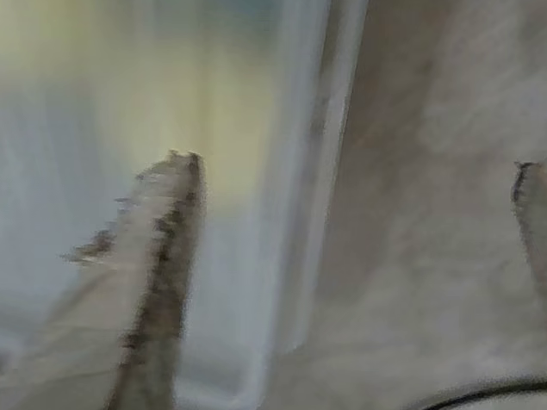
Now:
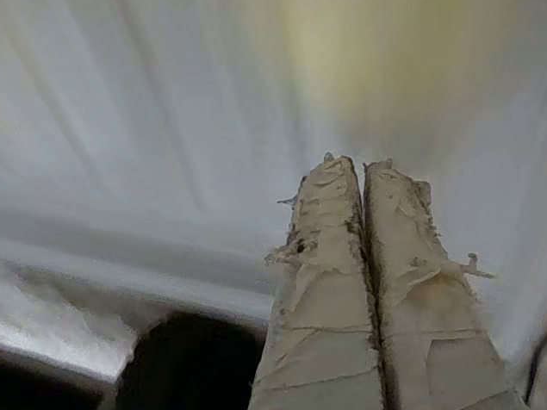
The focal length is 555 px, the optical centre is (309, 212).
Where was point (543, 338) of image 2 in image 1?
out of view
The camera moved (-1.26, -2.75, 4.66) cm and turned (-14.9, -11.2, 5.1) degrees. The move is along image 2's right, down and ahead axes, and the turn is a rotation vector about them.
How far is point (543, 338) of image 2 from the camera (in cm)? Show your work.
Match in image 1: out of view, so can't triangulate
Depth ≈ 32.7 cm
